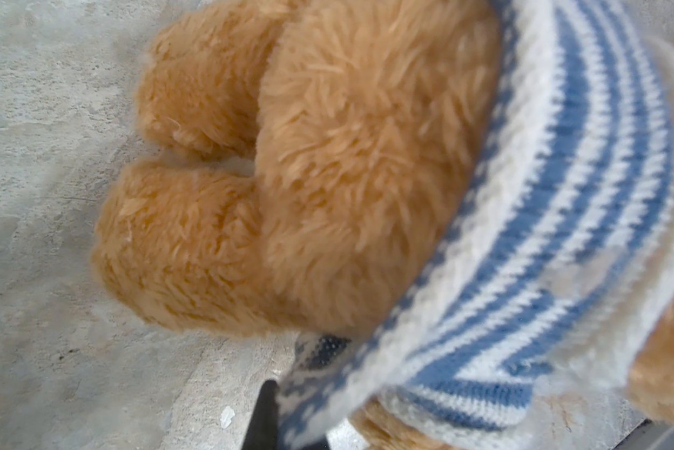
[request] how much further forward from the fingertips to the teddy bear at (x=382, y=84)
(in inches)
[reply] 0.4 in
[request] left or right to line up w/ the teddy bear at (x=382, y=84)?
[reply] right
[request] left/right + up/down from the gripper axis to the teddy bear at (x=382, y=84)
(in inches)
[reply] 0.8 in to the right; 2.9 in up
